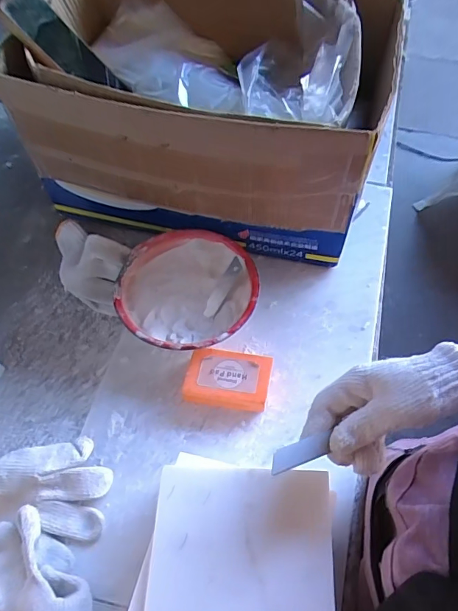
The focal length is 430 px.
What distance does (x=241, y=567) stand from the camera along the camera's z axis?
0.337 meters

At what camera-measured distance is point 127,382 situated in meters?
0.502

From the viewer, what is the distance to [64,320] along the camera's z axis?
56.1 cm

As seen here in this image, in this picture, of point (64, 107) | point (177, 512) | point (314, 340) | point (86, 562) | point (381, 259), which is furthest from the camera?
point (381, 259)

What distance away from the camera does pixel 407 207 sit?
1555mm

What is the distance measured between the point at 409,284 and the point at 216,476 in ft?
4.070

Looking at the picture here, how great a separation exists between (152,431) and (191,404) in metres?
0.052

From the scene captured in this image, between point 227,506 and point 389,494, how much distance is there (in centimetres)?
14.2

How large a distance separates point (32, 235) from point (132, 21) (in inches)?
12.15

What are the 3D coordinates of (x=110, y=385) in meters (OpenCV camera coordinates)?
(-0.136, 0.094, 0.499)

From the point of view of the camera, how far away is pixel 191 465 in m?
0.389

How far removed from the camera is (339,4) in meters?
0.517

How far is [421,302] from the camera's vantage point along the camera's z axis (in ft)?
4.676

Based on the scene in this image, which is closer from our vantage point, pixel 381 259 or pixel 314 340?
pixel 314 340

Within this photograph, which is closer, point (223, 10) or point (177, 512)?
point (177, 512)

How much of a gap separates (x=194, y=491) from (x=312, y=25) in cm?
54.2

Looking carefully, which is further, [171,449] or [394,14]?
[394,14]

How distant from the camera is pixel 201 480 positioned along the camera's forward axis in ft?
1.245

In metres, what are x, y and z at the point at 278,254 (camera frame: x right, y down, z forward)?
(0.068, -0.066, 0.584)

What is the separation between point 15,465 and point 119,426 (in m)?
0.105

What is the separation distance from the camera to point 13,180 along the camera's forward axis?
701 millimetres

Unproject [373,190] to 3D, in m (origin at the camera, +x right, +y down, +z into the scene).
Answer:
(0.215, -0.167, 0.643)

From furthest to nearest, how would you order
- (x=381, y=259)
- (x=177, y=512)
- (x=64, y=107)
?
1. (x=381, y=259)
2. (x=64, y=107)
3. (x=177, y=512)
